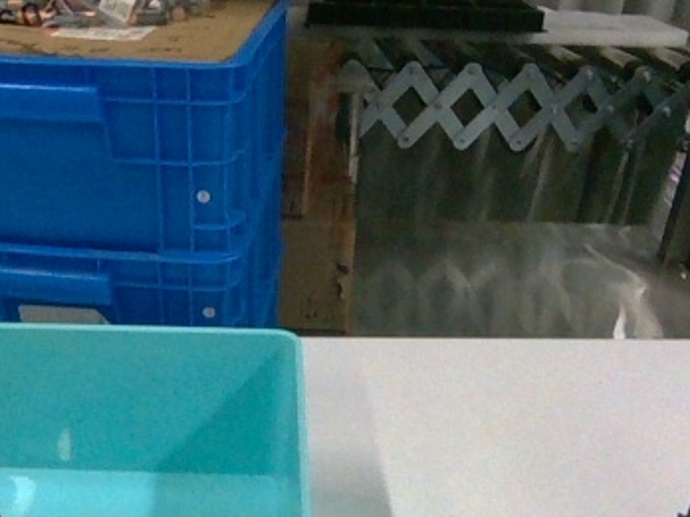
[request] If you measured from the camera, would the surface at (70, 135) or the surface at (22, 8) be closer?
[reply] surface at (70, 135)
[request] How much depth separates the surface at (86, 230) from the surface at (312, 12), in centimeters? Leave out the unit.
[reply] 97.9
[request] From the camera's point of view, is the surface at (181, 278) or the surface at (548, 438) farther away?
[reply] surface at (181, 278)
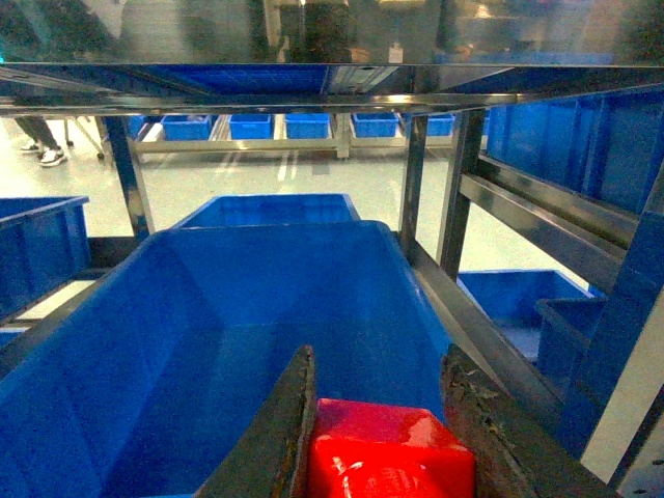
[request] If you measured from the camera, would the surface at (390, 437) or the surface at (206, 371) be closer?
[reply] surface at (390, 437)
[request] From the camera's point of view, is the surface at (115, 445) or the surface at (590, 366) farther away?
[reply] surface at (115, 445)
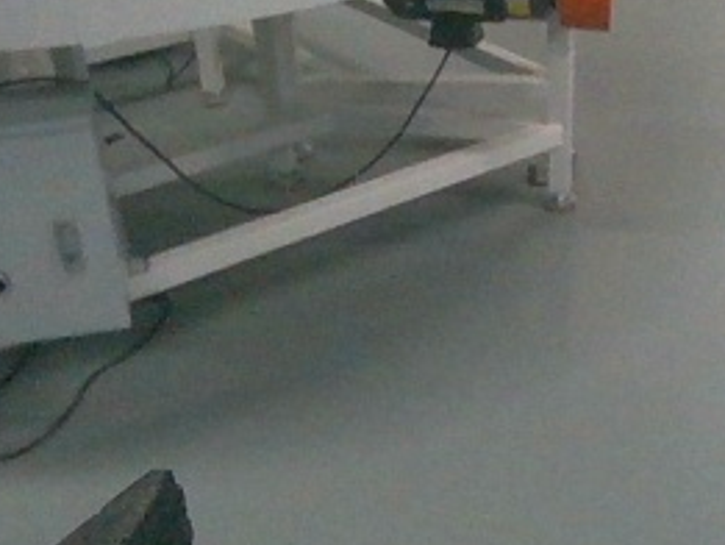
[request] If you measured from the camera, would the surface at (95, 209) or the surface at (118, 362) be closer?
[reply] surface at (95, 209)
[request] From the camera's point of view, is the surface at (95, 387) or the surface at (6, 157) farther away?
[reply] surface at (95, 387)
